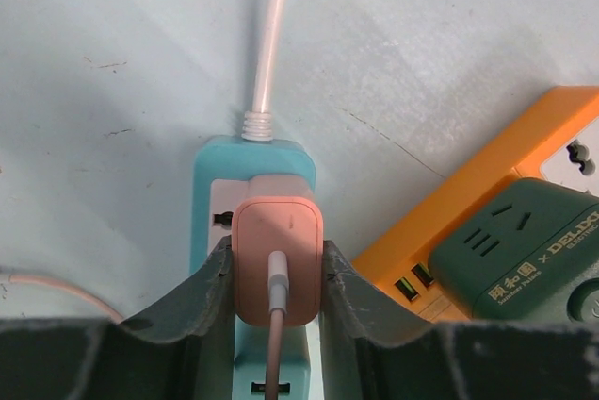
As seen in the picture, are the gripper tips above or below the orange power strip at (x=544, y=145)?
below
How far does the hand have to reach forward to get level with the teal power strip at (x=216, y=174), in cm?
2.6
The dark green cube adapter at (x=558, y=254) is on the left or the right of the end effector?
right
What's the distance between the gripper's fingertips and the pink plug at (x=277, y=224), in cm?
3.1
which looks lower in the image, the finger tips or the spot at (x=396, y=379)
the spot at (x=396, y=379)
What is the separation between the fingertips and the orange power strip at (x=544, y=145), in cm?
11.5
